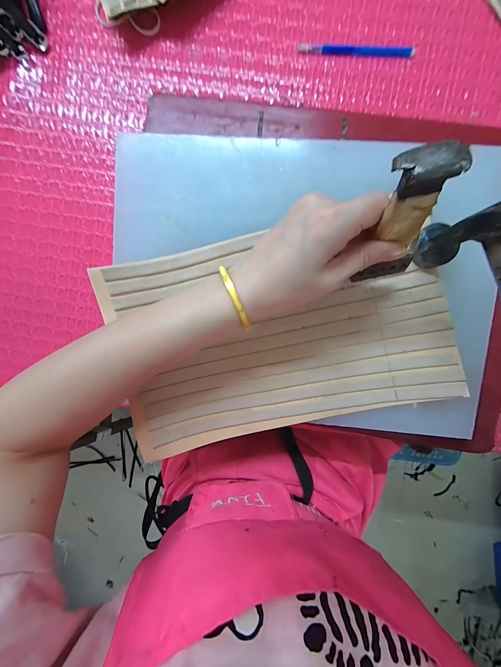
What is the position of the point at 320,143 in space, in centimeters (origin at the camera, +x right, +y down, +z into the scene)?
(6.2, -16.8, 21.8)

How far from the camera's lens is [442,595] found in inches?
41.76

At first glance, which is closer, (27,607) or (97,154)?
(27,607)

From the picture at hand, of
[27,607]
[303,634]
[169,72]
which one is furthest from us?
[169,72]

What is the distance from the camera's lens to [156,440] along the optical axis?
239mm

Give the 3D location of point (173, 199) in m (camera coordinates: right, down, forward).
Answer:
(-0.073, -0.126, 0.233)

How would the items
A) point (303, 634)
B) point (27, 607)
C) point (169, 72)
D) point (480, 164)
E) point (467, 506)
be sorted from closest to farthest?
point (27, 607) → point (303, 634) → point (480, 164) → point (169, 72) → point (467, 506)

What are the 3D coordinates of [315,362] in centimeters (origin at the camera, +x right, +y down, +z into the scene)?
(6.3, 2.8, 23.9)

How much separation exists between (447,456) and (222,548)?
3.769 feet

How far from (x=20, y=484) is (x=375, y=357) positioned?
0.281 metres

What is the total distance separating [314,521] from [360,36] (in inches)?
18.56

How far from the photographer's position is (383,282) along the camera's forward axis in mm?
224

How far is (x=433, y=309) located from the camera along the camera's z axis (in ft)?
0.719

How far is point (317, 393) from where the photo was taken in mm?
240

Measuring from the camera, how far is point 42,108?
272mm

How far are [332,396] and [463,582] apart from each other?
5.034ft

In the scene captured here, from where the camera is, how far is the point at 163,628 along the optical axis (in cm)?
14.9

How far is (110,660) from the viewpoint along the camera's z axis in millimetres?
143

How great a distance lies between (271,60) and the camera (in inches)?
9.92

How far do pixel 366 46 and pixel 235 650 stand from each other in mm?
495

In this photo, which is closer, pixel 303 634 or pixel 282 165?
pixel 303 634

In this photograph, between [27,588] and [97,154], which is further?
[97,154]

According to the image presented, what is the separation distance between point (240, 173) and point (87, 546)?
5.508ft
